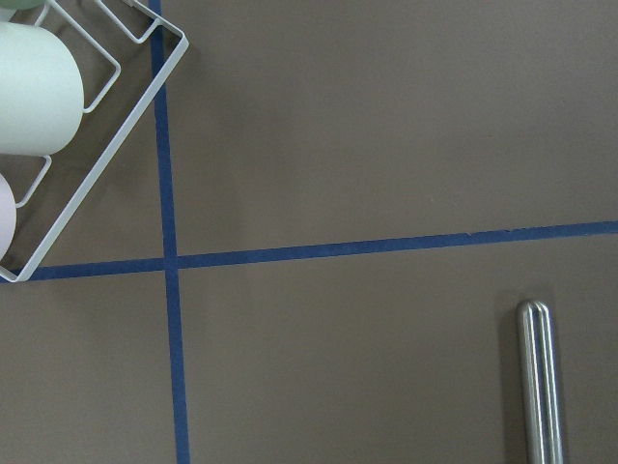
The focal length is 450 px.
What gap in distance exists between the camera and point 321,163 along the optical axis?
355 millimetres

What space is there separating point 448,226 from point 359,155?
9.0 centimetres

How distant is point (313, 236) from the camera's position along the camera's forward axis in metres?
0.352

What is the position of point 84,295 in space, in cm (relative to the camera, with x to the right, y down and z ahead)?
(-17.3, 4.7, 34.6)

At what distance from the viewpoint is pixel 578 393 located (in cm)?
35.2

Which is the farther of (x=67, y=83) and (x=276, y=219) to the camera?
(x=276, y=219)

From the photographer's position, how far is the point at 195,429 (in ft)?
1.125

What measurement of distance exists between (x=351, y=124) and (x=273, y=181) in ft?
0.251

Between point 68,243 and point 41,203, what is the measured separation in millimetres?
37

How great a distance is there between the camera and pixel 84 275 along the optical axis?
1.136 feet

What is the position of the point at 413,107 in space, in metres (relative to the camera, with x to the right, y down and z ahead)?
(0.083, -0.101, 0.359)

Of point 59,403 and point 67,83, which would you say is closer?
point 67,83

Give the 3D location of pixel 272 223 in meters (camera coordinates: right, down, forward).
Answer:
(-0.029, -0.008, 0.352)

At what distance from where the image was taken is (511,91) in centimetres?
36.2

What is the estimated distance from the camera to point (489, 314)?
0.353 m

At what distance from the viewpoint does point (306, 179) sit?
0.354 meters

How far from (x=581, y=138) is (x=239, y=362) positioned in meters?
0.325

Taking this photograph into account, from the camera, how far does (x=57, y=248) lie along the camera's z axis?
346 millimetres

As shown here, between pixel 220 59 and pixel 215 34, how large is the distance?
0.068ft

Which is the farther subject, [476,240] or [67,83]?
[476,240]

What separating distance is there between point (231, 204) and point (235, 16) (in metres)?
0.151
